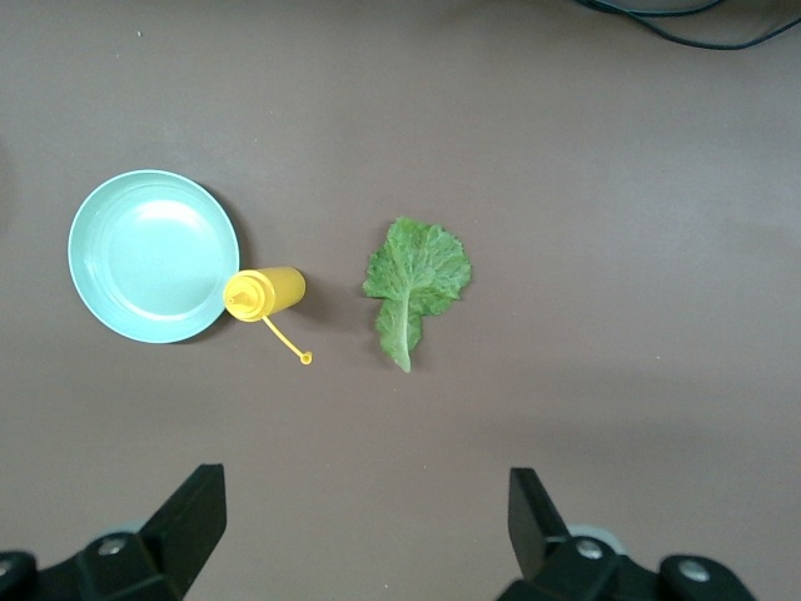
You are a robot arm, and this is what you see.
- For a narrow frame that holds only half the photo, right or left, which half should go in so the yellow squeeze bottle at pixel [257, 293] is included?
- left
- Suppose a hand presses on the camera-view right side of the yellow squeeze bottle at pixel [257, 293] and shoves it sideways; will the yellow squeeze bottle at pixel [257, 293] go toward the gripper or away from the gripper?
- away from the gripper
